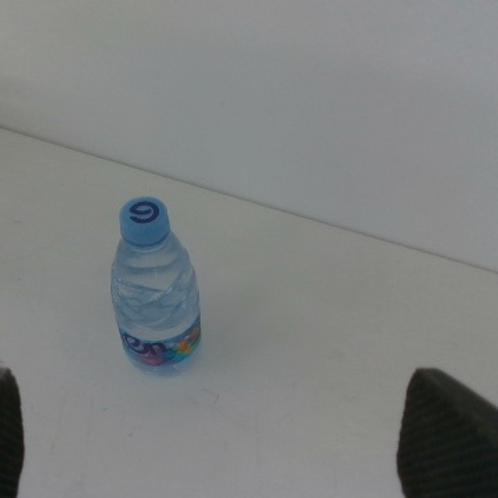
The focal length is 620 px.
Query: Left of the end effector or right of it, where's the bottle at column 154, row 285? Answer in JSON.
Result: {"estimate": "left"}
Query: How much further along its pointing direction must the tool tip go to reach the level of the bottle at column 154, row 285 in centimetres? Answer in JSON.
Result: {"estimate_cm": 28.2}
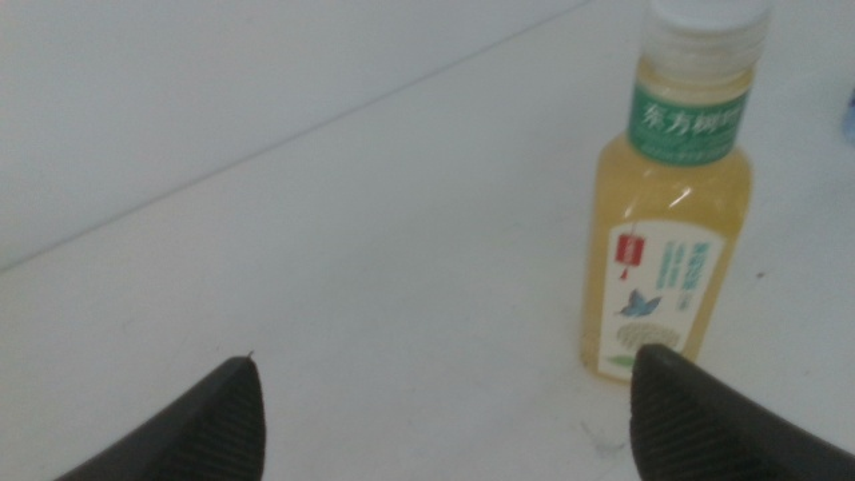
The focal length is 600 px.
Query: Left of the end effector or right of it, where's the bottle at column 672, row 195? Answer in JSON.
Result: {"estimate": "right"}
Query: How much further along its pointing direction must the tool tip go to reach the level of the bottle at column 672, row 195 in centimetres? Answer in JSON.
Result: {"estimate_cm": 13.2}
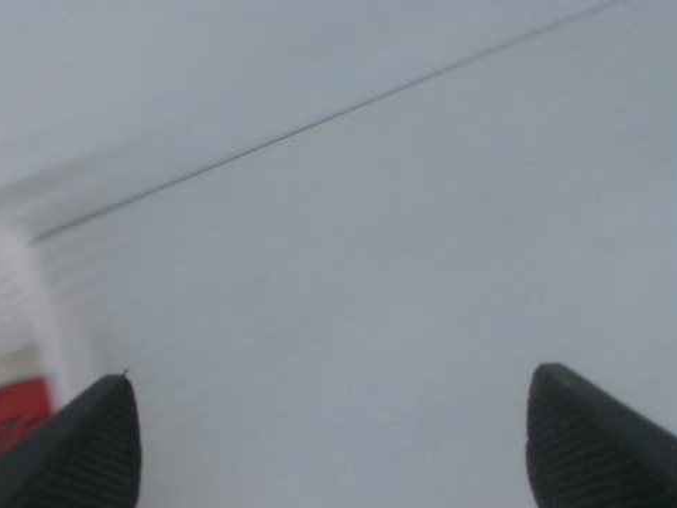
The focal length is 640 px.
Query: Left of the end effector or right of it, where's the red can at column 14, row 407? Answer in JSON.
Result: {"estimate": "left"}
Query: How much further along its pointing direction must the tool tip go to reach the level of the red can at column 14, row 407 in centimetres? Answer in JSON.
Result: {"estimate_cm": 26.2}
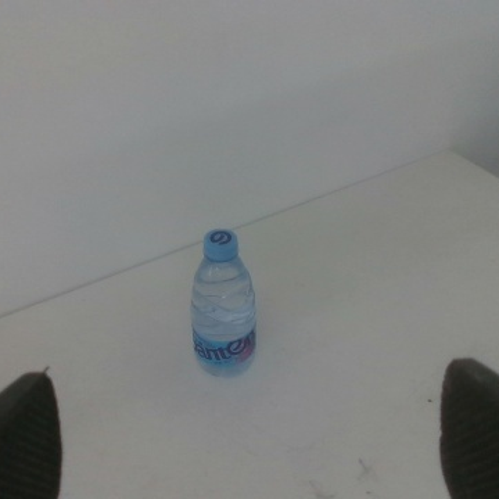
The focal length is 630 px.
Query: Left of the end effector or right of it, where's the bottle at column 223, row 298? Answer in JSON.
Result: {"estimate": "left"}
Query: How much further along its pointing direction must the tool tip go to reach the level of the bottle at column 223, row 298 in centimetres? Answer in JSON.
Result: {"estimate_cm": 41.2}
